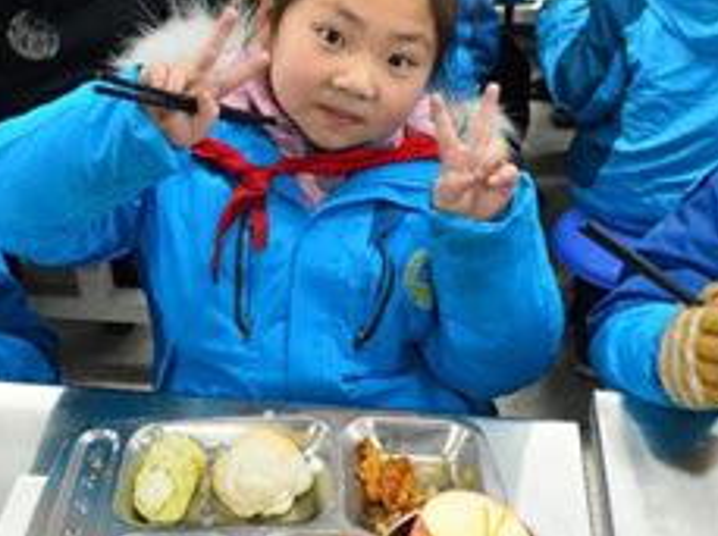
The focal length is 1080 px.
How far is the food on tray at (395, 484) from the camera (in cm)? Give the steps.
Opposite edges: (369, 438), (400, 516)
Real span ≈ 8.3 cm
Span in pixels = √((400 − 369)² + (516 − 438)²) = 84 px
Distance = focal length × real span ÷ span in pixels = 1080 × 8.3 ÷ 84 = 106.7 cm
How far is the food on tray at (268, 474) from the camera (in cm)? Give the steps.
Opposite edges: (210, 474), (314, 474)
Real span ≈ 10.2 cm
Span in pixels = 314 − 210 = 104 px
Distance = focal length × real span ÷ span in pixels = 1080 × 10.2 ÷ 104 = 105.9 cm
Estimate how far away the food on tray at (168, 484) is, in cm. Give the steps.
Opposite edges: (170, 431), (170, 525)
Real span ≈ 9.4 cm
Span in pixels = 525 − 431 = 94 px
Distance = focal length × real span ÷ span in pixels = 1080 × 9.4 ÷ 94 = 108.0 cm
